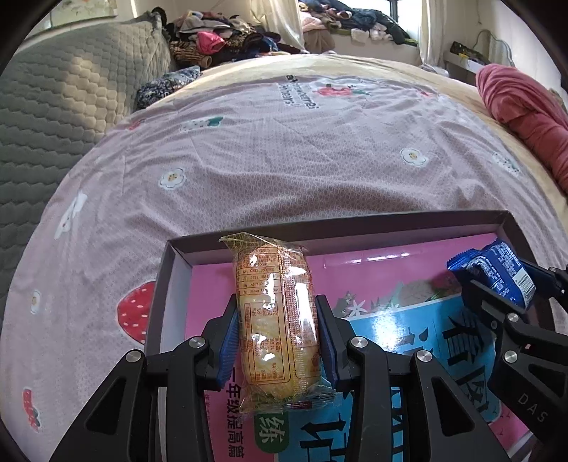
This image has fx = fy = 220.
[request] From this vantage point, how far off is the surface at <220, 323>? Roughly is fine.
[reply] 9 centimetres
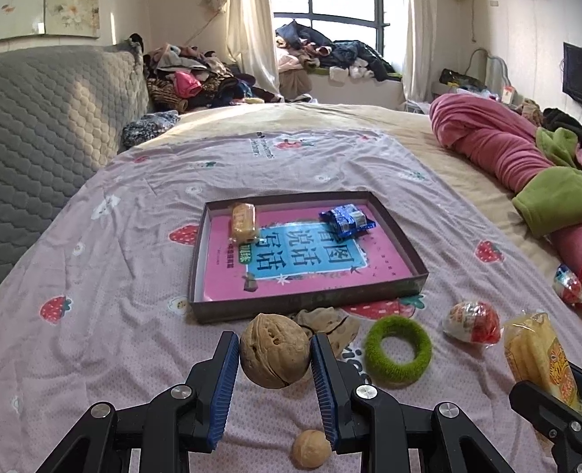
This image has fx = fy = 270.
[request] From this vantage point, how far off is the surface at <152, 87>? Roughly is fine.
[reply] 142 centimetres
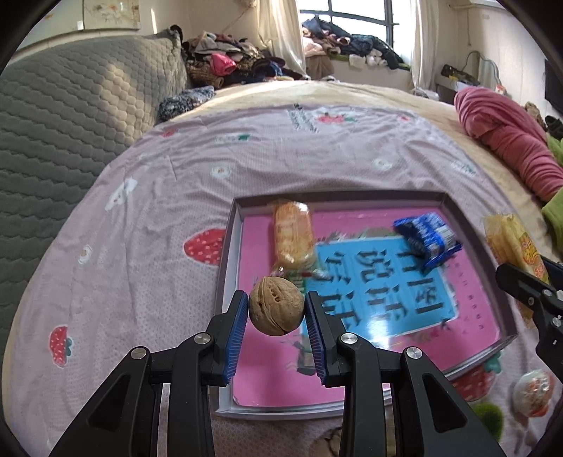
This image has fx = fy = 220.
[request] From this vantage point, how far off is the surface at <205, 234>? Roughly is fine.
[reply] 26 centimetres
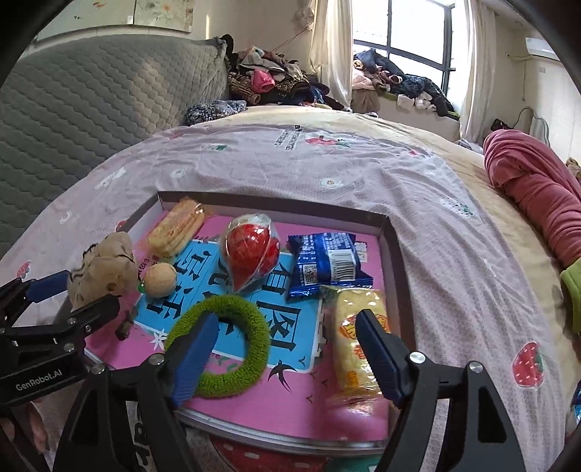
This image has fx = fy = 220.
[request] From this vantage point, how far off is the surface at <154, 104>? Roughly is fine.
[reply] 67 centimetres
